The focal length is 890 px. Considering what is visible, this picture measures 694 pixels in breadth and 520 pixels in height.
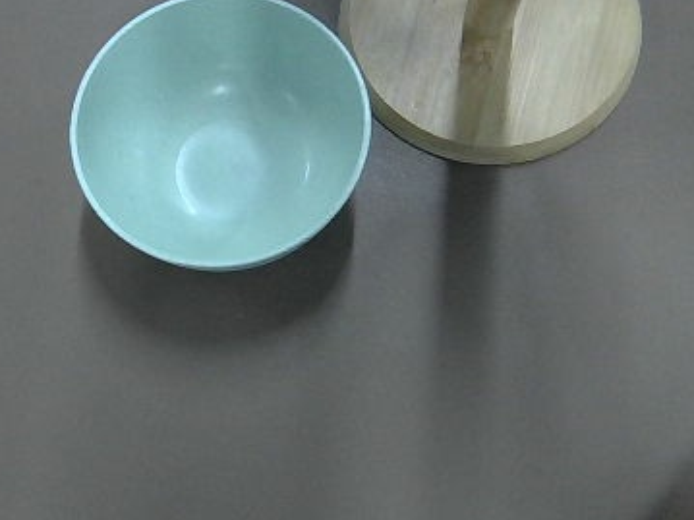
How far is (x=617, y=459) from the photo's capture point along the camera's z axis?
0.415 meters

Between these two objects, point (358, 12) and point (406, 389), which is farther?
point (358, 12)

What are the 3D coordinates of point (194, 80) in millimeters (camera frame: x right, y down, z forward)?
(-75, -88, 432)

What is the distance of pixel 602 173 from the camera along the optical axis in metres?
0.453

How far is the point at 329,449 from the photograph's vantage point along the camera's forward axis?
410mm

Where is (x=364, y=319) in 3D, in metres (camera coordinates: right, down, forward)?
(0.008, 0.029, 0.428)

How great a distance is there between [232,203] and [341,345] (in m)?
0.086

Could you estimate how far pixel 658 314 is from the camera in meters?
0.434

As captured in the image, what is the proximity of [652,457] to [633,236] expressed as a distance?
0.103m

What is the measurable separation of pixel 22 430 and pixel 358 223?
18.9 cm

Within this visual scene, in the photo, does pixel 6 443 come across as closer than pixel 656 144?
Yes

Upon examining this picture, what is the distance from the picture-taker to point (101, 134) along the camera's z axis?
15.77 inches

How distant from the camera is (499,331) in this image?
42.9 cm

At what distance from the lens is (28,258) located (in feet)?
1.407

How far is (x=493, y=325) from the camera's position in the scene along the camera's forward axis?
1.409 feet

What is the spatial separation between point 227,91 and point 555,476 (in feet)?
0.779

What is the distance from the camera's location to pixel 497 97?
1.470 ft

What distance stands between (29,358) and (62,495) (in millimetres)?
67

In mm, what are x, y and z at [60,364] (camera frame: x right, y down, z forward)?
(-137, 50, 415)

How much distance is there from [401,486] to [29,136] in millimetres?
254
